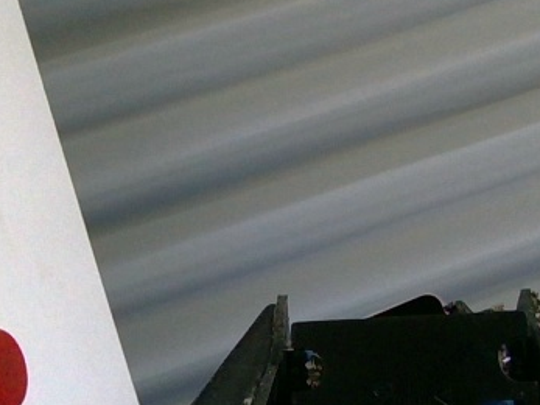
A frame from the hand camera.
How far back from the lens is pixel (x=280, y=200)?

The depth is 88.4 cm.

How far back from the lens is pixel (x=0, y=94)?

The depth is 55.3 cm.

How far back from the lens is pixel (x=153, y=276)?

The depth is 88.5 cm.

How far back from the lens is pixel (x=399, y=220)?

The depth is 88.4 cm.

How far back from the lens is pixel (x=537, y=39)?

The depth is 89.3 cm.

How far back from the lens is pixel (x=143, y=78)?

The depth is 88.5 cm.

